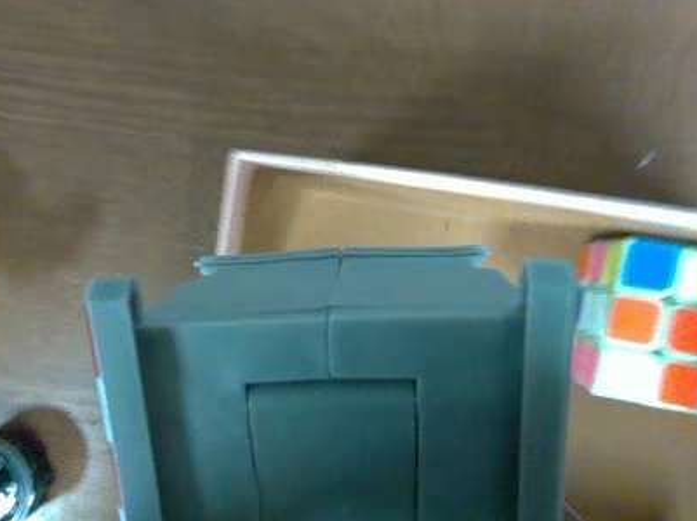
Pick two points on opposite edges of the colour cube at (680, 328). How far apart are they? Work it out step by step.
True size ≈ 5.6 cm
Edge pixels: (667, 406), (694, 246)
Size in pixels = √((694 − 667)² + (406 − 246)²) = 162 px
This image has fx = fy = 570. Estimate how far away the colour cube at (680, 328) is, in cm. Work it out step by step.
Depth = focal length × true size ÷ size in pixels = 570 × 5.6 ÷ 162 = 19.7 cm
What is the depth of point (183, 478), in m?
0.063
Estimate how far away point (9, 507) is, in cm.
29.1
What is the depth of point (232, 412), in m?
0.061
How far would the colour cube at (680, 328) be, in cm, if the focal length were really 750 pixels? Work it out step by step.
Depth = focal length × true size ÷ size in pixels = 750 × 5.6 ÷ 162 = 25.9 cm
